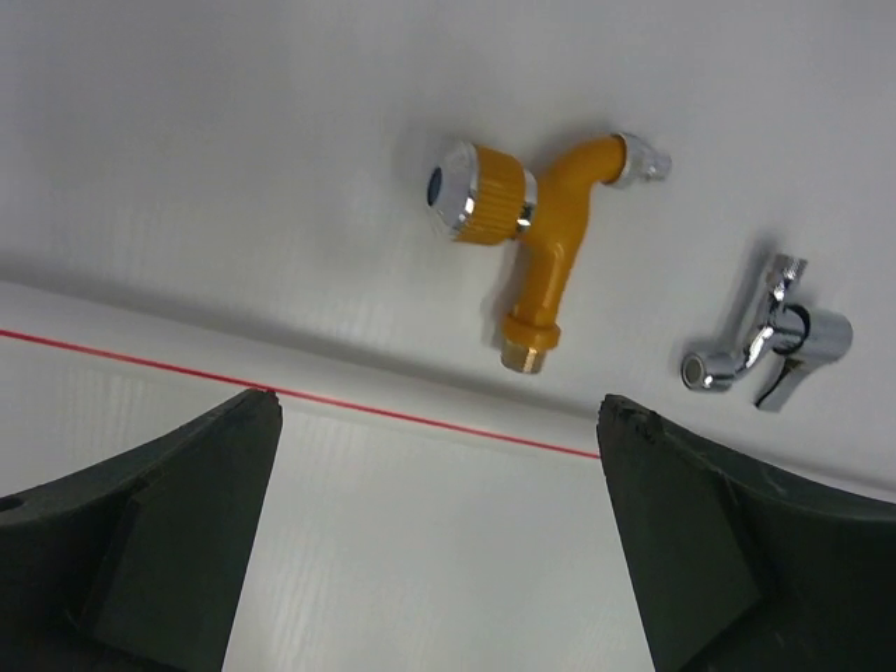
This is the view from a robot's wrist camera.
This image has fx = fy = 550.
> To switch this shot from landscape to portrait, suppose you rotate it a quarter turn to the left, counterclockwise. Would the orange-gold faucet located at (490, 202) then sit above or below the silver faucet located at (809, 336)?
Below.
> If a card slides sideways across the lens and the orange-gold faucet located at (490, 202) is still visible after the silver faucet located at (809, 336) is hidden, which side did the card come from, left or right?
Right.
